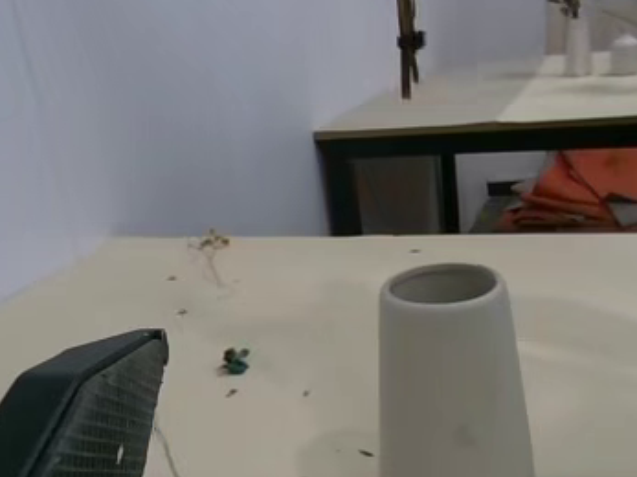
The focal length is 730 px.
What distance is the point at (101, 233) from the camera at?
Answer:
Somewhere near 88.4 cm.
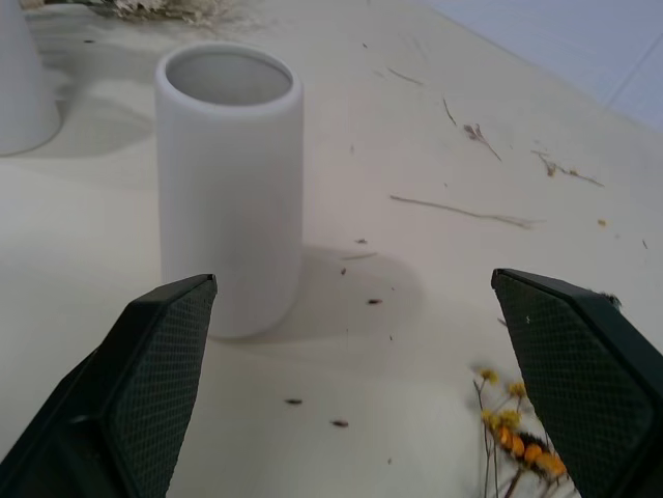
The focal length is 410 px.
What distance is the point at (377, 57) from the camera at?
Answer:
Somewhere near 52.0 cm.
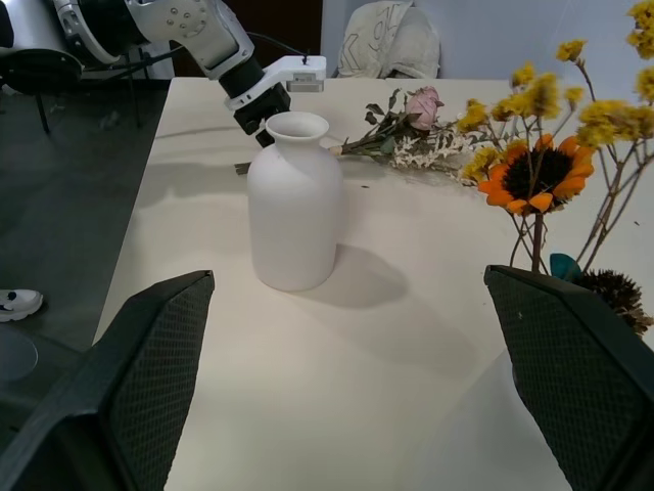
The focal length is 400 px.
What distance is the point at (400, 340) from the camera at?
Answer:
Somewhere near 33.7 cm.
